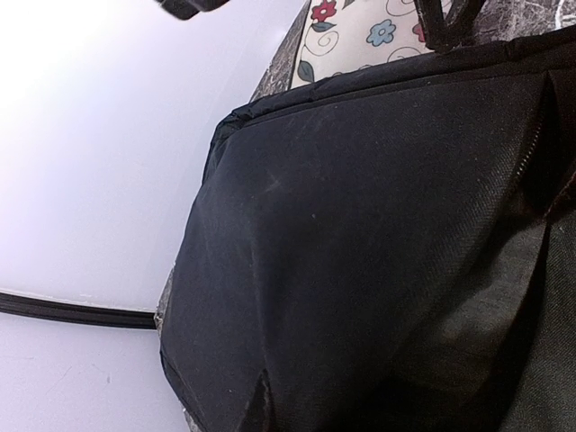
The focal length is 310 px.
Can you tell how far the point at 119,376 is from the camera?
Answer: 49.4 centimetres, roughly.
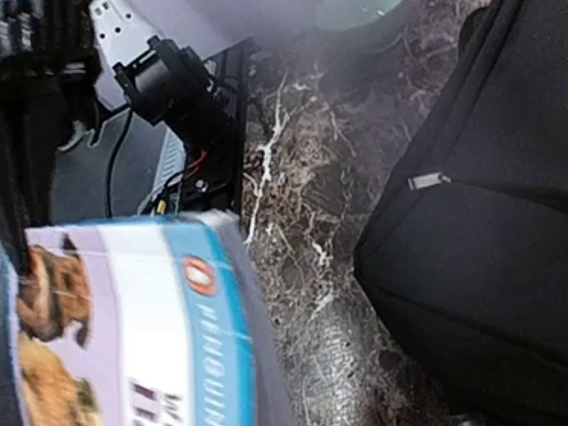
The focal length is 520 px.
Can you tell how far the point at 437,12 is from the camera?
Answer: 58.1 centimetres, roughly.
